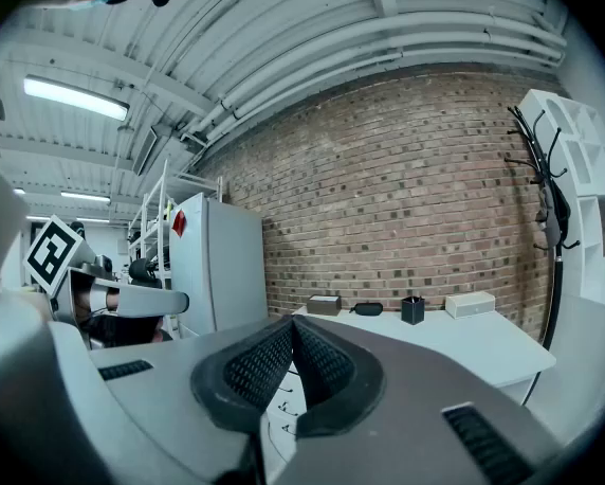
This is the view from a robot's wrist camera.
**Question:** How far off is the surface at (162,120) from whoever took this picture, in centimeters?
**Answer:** Maybe 127.4cm.

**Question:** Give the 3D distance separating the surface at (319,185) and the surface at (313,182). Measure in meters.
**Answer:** Somewhere around 0.060m.

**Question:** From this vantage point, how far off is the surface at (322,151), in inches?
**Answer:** I'd say 43.6in.

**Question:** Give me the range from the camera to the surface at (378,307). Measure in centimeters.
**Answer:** It's 84.0cm away.

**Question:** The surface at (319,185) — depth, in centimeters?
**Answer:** Looks like 111.3cm.

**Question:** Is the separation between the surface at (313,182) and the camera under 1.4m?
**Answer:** Yes

